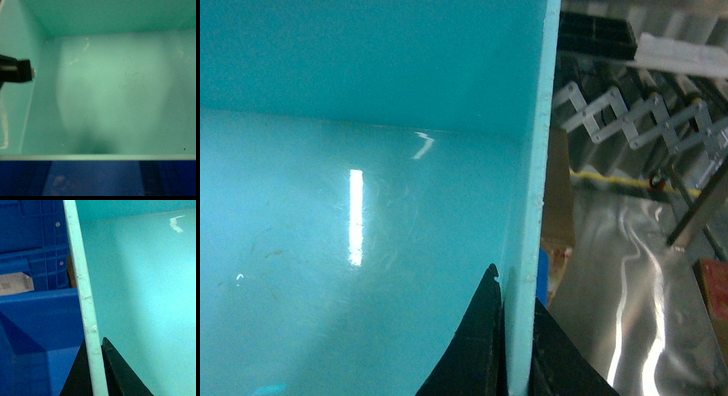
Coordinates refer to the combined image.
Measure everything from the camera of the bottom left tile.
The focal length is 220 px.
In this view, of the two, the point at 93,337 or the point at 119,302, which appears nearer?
the point at 93,337

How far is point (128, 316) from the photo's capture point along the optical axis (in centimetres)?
16.5

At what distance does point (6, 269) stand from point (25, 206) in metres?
0.14

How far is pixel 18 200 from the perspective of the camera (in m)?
0.36

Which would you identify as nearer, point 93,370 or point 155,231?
point 93,370

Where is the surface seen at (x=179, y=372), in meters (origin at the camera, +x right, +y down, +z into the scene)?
(0.056, 0.052, 0.157)

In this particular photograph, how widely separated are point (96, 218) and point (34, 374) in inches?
13.83

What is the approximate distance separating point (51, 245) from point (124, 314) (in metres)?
0.33

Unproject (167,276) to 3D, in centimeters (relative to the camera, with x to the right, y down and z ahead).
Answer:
(5.5, -1.7, 18.0)

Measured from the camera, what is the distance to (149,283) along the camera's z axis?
17.5cm

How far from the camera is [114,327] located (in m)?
0.16

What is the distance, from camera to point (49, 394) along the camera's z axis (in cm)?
40.2

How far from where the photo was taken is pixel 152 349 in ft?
0.53

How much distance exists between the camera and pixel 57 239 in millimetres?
449

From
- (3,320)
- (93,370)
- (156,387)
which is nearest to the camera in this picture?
(93,370)

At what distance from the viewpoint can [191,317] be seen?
173 mm

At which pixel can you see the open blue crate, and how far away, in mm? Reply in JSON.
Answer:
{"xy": [23, 363], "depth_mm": 404}

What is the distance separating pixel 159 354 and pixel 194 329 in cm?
3.4
